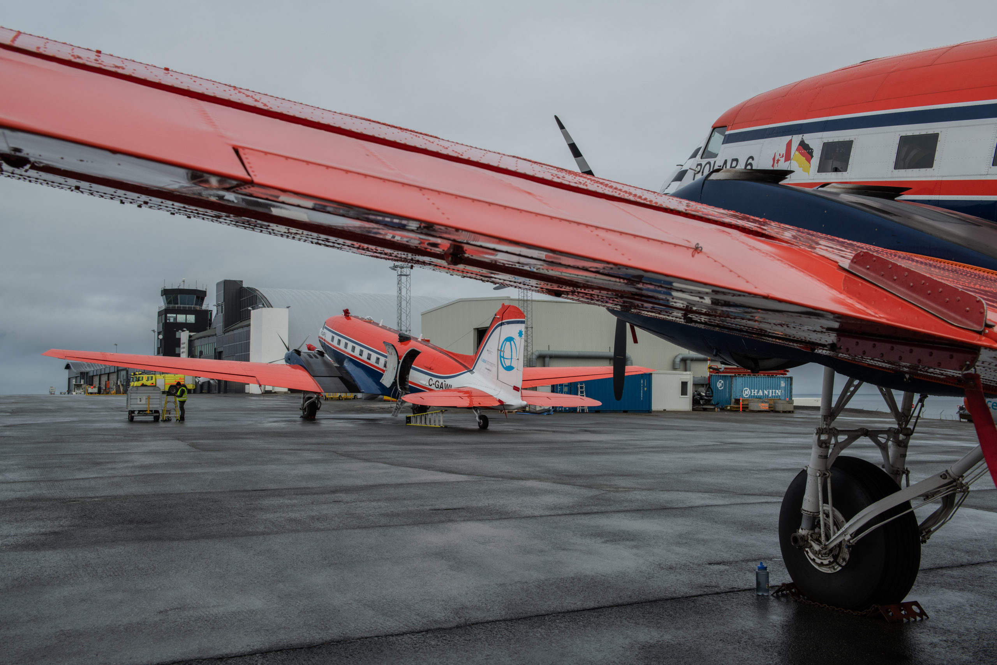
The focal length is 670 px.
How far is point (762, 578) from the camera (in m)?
5.97
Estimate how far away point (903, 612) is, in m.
5.35
